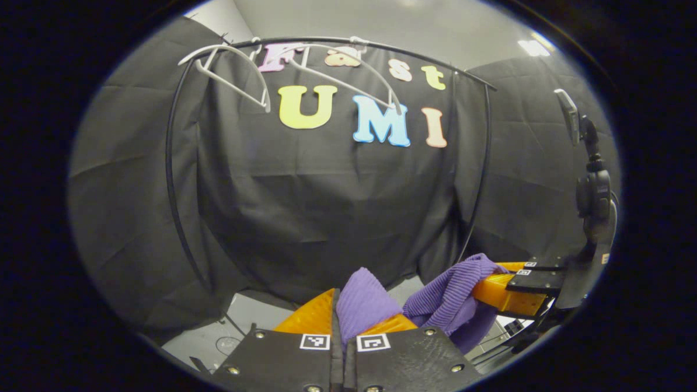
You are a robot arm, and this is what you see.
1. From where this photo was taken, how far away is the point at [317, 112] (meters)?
0.837
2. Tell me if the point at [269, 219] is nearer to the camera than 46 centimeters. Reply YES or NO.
NO.
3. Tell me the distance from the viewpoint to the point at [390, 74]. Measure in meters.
0.816
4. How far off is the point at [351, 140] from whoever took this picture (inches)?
33.5
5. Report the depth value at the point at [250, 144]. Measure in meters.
0.798
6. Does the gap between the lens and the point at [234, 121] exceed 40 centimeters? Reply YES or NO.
YES.
